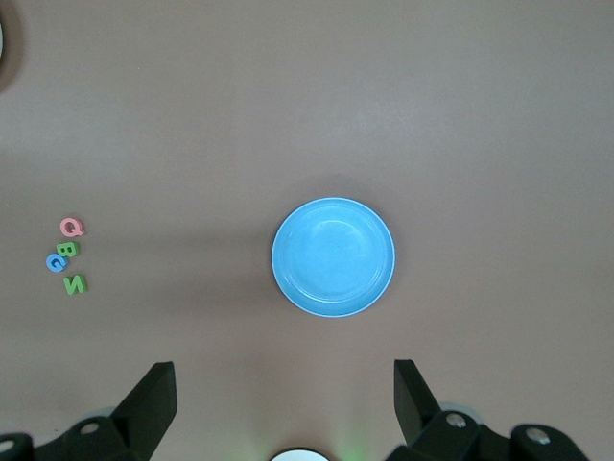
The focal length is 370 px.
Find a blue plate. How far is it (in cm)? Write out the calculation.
Position in the image: (333, 247)
Edges: (271, 257), (394, 257)
Span in the image = 394 - 271 = 123 px
Actual span: about 19.7 cm
Distance = focal length * actual span / span in the image = 370 * 19.7 / 123 = 59.3 cm
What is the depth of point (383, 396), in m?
0.65
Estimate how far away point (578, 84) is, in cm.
56.1
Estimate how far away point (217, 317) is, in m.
0.64
